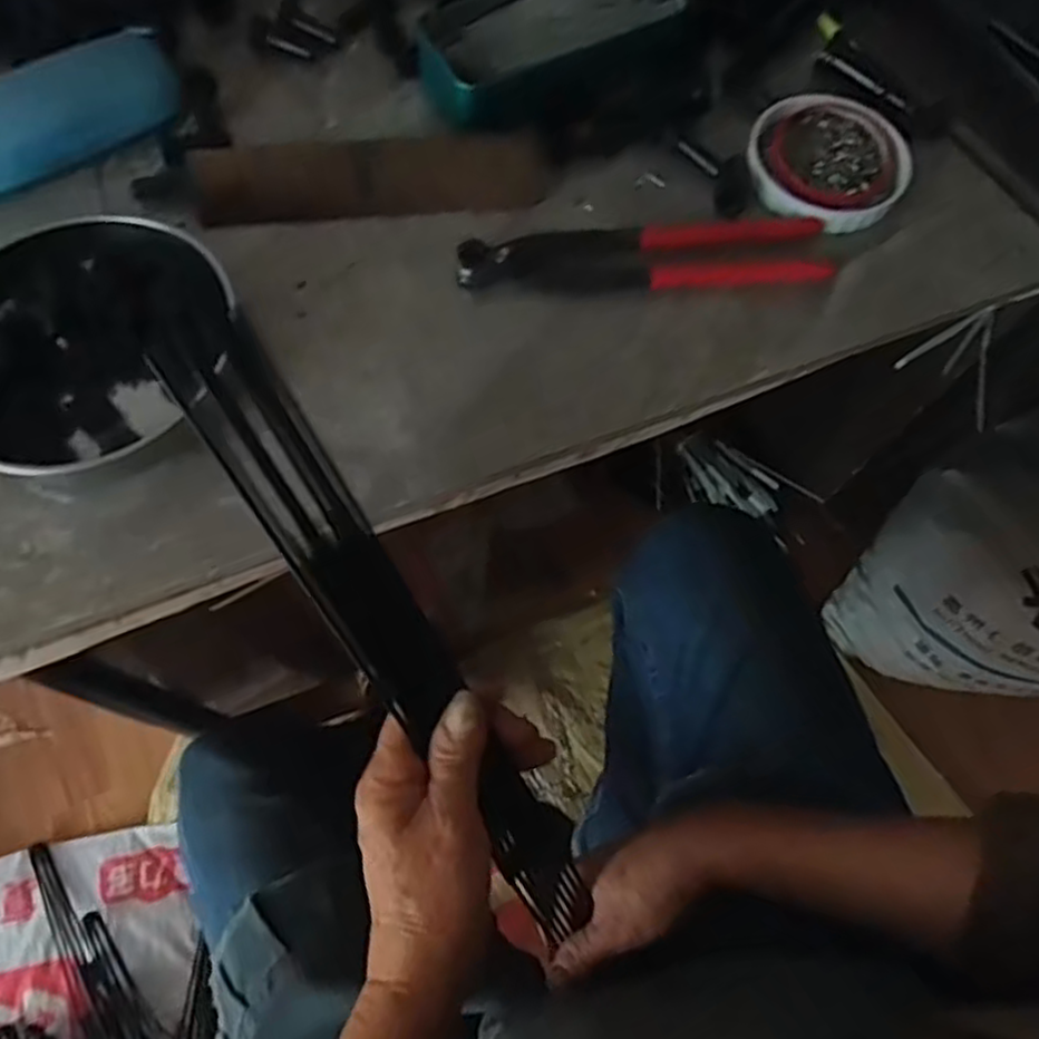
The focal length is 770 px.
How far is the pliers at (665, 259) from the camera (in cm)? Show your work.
Edges: (456, 281), (829, 261)
True span across the line of sight ≈ 19.6 cm
Span in pixels = √((829 - 456)² + (281 - 261)²) = 374 px
Distance from the camera = focal length × true span / span in pixels = 770 × 19.6 / 374 = 40.4 cm
